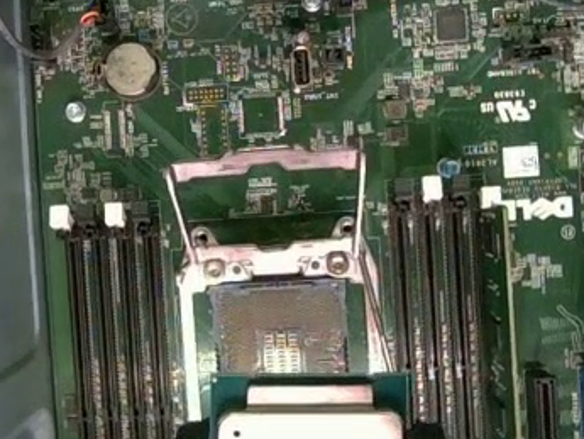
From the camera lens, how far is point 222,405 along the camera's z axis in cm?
15.2

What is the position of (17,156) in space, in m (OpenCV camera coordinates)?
(-0.103, -0.023, 0.243)

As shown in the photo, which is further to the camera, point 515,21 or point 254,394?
point 515,21

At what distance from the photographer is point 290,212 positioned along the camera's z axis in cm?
25.8

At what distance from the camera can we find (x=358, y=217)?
0.836 ft

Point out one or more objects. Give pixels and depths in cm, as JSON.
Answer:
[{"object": "board", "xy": [496, 122], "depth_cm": 25.7}, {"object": "cover", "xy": [261, 166], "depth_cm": 25.7}]

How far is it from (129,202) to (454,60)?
0.445 ft

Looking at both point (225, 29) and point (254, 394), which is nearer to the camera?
point (254, 394)

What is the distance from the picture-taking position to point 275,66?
255 millimetres

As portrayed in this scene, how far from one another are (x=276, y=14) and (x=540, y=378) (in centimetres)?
16.7

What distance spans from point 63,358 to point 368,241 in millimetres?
127

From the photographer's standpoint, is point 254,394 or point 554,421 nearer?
point 254,394

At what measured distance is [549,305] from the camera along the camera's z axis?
263 millimetres

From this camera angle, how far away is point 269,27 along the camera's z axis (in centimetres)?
25.4

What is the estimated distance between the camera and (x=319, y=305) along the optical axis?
0.257 metres

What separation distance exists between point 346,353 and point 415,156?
79 mm

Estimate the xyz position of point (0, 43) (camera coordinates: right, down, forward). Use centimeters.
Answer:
(-10.5, -6.3, 23.1)

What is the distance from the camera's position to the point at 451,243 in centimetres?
25.5
